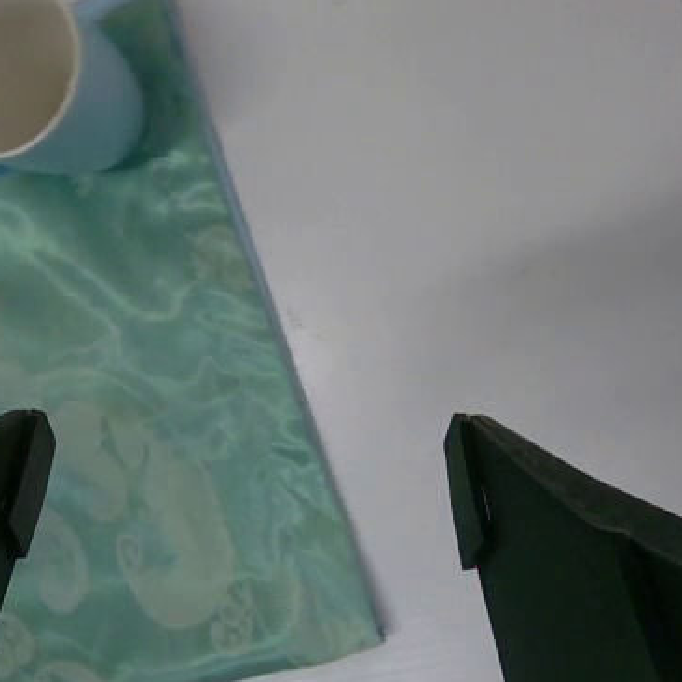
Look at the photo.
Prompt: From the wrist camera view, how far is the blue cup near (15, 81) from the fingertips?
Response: Roughly 11.9 inches.

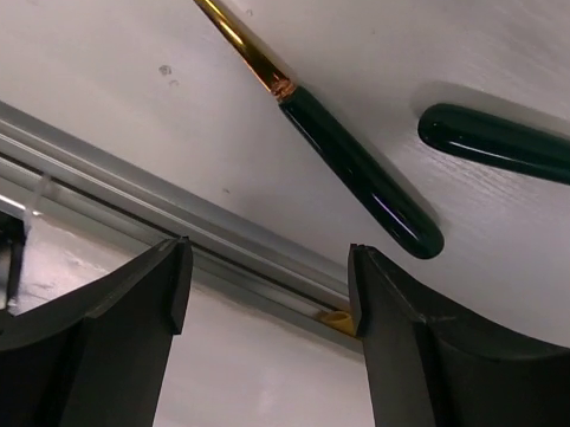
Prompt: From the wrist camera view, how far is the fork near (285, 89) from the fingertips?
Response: Roughly 2.0 inches.

